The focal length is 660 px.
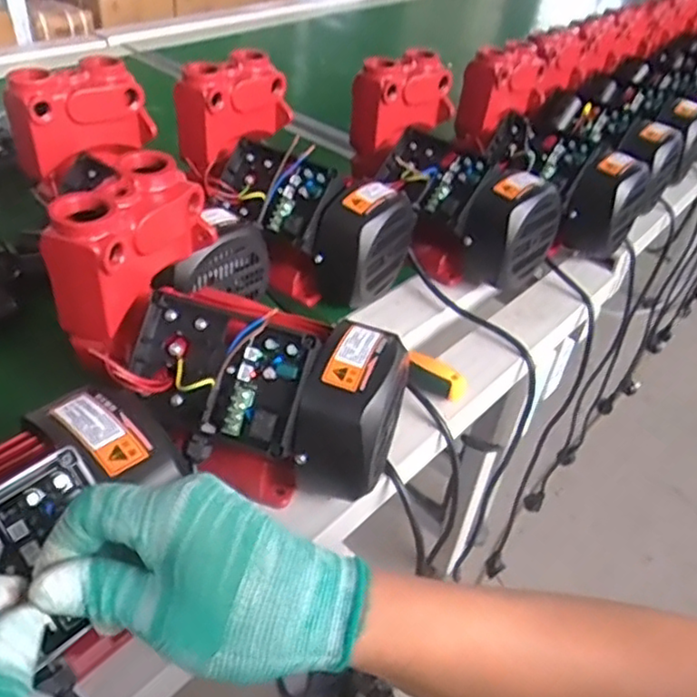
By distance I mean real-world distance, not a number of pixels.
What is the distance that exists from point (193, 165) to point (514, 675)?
56.5 centimetres

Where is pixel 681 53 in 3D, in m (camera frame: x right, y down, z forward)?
(0.605, -0.535, 1.192)

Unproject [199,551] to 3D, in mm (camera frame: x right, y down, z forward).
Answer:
(-64, 87, 281)

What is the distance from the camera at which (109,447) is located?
376 mm

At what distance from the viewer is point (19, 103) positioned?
0.571 meters

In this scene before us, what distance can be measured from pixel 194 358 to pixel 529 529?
3.760ft

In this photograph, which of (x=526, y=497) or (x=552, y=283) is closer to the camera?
(x=552, y=283)

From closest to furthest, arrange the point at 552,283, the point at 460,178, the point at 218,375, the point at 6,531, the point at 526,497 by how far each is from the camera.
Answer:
the point at 6,531 → the point at 218,375 → the point at 460,178 → the point at 552,283 → the point at 526,497

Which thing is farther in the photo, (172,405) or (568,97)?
(568,97)

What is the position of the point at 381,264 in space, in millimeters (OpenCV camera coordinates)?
(34, -87, 681)

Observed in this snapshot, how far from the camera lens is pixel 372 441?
1.451 ft

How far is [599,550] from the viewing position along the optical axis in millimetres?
1369

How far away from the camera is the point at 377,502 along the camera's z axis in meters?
0.549

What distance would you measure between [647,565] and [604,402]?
0.337 meters

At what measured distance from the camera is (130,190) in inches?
17.53

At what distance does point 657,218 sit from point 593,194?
20.9 cm

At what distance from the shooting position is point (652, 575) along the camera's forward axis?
1344 mm

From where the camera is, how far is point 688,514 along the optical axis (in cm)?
150.0

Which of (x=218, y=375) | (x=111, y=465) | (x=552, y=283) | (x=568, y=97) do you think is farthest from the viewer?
(x=568, y=97)

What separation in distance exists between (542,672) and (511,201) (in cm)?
49.9

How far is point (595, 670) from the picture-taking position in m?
0.308

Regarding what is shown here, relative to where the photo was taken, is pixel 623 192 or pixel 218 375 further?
pixel 623 192

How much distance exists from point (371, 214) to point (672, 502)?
1.221m
